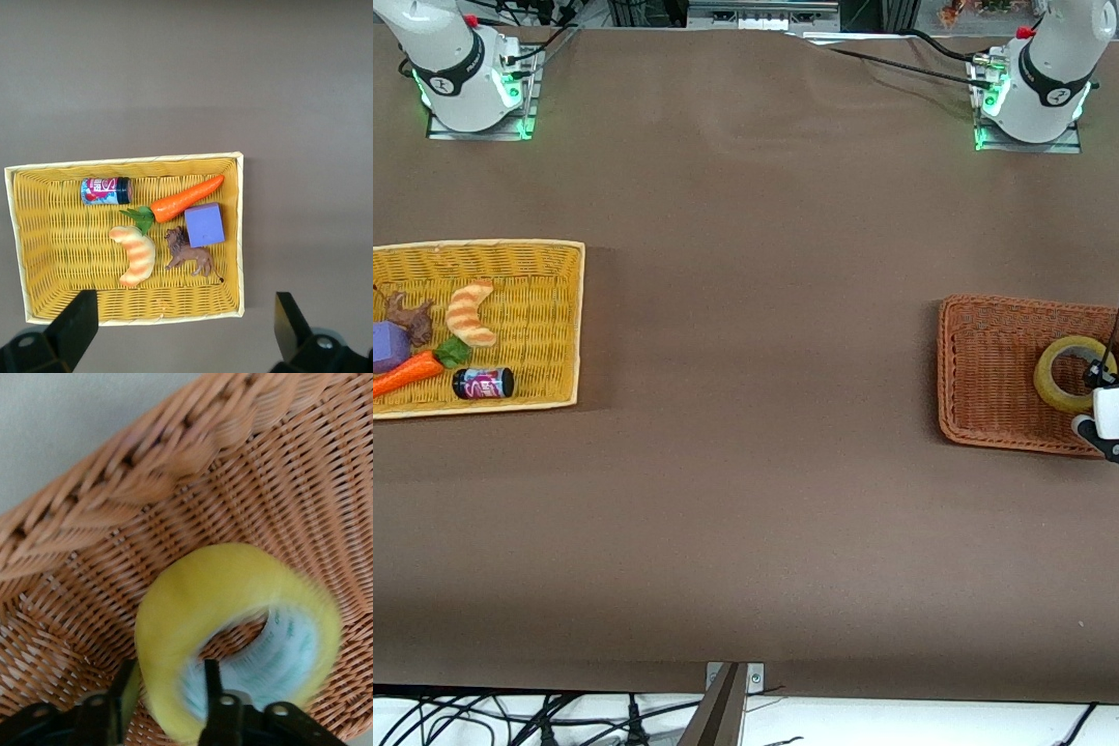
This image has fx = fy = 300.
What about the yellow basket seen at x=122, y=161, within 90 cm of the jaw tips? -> yep
